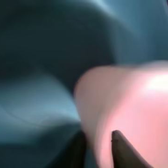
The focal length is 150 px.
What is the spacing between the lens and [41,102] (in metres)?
0.145

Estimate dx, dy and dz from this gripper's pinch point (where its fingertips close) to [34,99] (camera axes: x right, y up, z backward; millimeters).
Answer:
(-52, 20, -47)

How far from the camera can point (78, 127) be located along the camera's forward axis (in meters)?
0.152

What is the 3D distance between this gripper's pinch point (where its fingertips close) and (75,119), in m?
0.061

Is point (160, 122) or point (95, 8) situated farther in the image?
point (95, 8)

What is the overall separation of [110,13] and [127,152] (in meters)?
0.134

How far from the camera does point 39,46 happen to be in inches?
5.44

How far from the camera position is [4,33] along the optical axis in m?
0.127

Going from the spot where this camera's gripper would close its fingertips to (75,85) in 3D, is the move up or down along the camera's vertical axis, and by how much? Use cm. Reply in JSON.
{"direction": "up", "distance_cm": 3.2}

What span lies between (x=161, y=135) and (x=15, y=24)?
0.455ft

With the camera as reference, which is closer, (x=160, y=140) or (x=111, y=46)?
(x=160, y=140)

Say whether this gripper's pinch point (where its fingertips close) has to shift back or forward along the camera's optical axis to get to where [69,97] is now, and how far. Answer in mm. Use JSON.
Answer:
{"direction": "forward", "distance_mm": 58}

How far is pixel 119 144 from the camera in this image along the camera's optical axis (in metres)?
0.071

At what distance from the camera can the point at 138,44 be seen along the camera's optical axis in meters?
0.155

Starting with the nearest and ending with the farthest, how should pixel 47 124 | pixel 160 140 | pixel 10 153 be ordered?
pixel 160 140 → pixel 10 153 → pixel 47 124

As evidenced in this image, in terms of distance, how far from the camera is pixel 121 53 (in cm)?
16.1

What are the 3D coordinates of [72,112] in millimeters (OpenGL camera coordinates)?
(-11, -29, -155)

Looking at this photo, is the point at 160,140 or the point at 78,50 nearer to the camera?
the point at 160,140

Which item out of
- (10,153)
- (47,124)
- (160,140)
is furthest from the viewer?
(47,124)

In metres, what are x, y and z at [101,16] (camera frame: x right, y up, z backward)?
(0.018, 0.068, -0.151)

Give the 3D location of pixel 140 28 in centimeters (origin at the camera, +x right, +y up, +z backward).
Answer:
(5.7, 5.6, -14.8)

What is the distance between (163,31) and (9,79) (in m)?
0.147

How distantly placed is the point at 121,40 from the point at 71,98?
80 millimetres

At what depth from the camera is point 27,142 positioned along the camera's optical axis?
0.131 metres

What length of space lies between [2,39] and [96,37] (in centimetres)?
8.3

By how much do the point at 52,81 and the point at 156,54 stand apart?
4.28 inches

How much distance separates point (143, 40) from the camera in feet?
0.497
